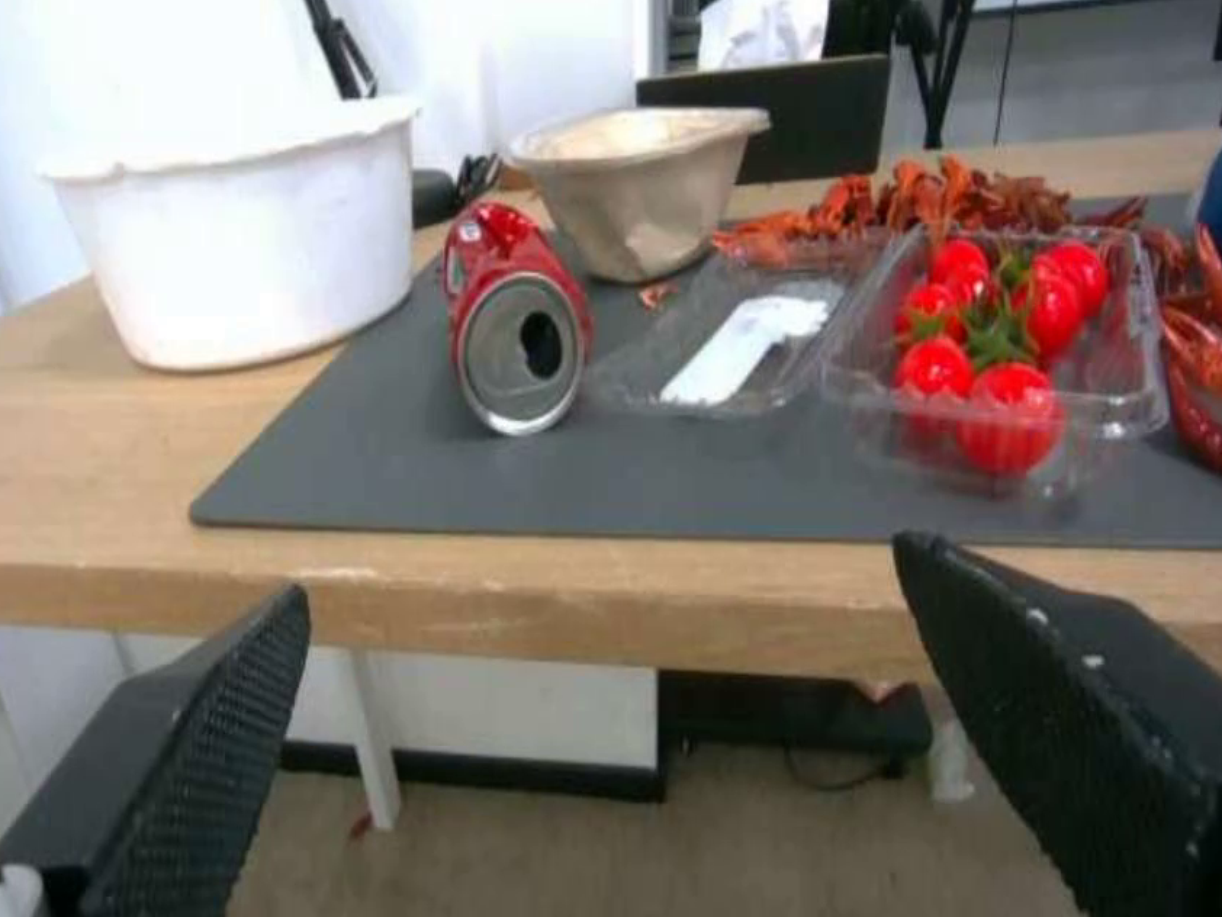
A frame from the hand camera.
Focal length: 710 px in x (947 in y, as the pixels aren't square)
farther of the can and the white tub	white tub
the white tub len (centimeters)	19
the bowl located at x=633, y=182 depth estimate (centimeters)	41
